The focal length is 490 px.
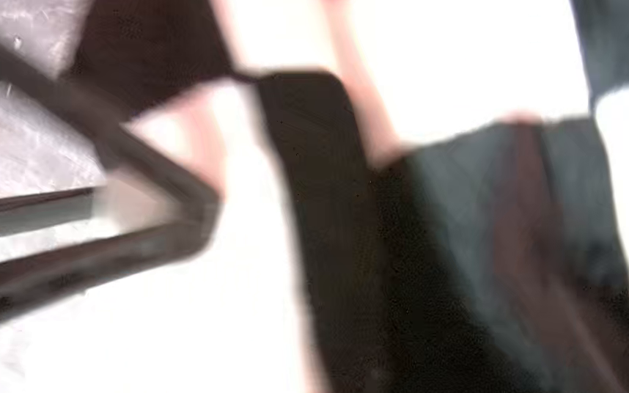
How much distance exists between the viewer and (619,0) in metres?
0.163

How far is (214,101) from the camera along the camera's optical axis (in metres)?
0.149

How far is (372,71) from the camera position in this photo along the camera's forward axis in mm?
175

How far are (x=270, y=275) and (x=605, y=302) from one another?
4.00 inches

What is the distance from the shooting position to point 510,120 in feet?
0.534

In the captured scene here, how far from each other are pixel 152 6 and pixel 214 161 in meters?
0.061

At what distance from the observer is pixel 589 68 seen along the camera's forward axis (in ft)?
0.547

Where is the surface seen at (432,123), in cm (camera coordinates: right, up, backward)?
(3.6, 2.0, -16.4)

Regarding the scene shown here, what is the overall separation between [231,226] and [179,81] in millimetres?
49

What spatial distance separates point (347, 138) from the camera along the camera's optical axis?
15.4 cm

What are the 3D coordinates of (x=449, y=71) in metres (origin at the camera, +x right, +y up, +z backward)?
(0.042, 0.035, -0.170)

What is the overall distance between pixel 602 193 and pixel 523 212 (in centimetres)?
2.5

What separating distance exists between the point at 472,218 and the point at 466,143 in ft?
0.072

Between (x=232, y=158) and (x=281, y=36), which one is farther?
(x=281, y=36)

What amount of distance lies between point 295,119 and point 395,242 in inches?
1.89

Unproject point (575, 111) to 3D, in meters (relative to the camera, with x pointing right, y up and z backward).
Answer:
(0.079, 0.022, -0.165)

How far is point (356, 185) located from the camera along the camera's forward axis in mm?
147

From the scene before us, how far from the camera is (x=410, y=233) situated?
158 mm

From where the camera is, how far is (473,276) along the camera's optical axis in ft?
0.493
